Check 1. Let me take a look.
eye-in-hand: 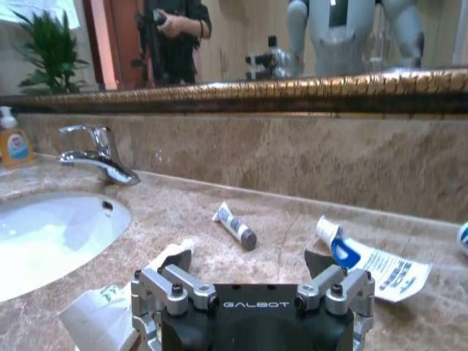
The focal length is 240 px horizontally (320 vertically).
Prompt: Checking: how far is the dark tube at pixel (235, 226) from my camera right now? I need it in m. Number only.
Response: 0.382

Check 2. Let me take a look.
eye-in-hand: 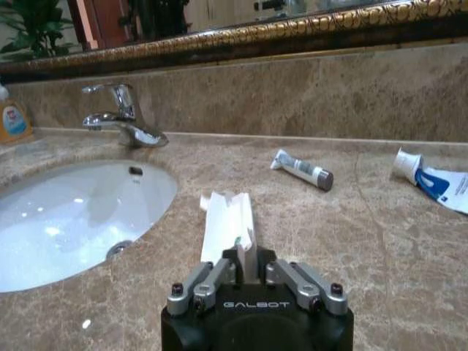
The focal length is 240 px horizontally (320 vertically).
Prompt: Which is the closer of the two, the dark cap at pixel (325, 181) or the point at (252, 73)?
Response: dark cap at pixel (325, 181)

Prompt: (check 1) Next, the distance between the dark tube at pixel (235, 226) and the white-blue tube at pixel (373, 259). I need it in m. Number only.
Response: 0.193

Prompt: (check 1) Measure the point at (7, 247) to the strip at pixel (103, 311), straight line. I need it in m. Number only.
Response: 0.444

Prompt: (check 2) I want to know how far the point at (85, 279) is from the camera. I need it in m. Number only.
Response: 0.276

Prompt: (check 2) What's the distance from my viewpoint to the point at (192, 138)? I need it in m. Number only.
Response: 0.606

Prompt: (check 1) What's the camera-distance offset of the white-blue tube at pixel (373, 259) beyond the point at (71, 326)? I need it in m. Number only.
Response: 0.094

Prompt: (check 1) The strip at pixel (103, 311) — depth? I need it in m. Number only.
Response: 0.215

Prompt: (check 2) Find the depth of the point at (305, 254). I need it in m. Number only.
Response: 0.263

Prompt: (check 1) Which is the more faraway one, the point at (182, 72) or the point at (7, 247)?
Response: point at (182, 72)

